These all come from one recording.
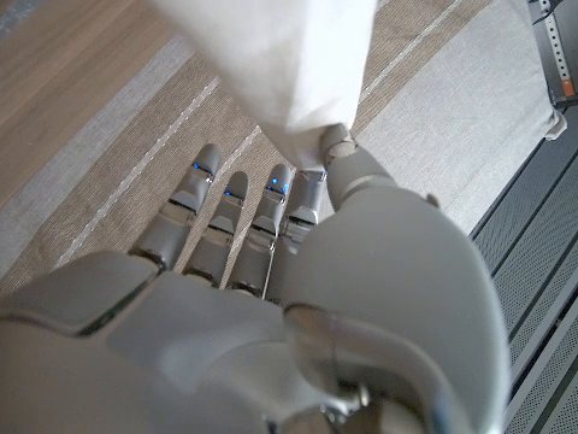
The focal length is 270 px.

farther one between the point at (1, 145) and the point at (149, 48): point at (149, 48)
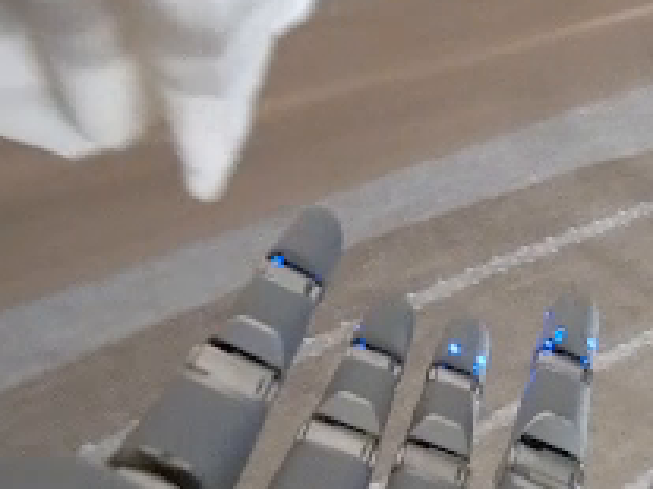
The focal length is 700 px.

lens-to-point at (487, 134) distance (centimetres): 59.6
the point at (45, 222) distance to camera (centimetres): 37.8
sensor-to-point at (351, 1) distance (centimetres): 30.9
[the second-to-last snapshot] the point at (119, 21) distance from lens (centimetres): 29.4
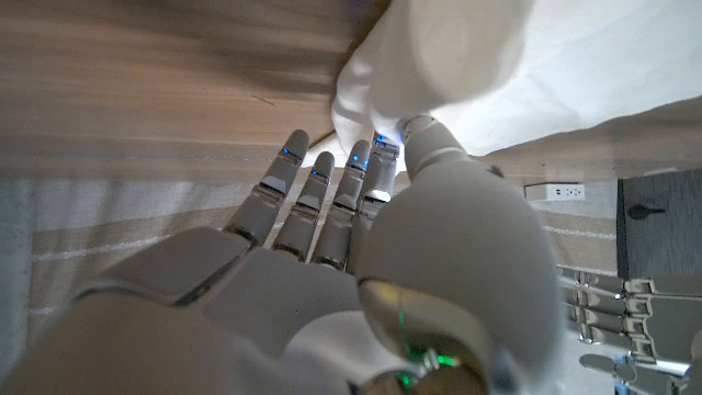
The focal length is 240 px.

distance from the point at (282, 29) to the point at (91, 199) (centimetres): 75.1
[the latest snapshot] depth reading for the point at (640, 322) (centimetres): 26.2
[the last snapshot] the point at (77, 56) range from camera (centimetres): 14.0
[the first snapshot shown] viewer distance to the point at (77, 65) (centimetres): 28.8
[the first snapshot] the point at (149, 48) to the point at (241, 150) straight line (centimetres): 20.1
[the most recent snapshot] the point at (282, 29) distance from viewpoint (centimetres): 11.7
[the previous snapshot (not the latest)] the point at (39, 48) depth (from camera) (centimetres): 23.2
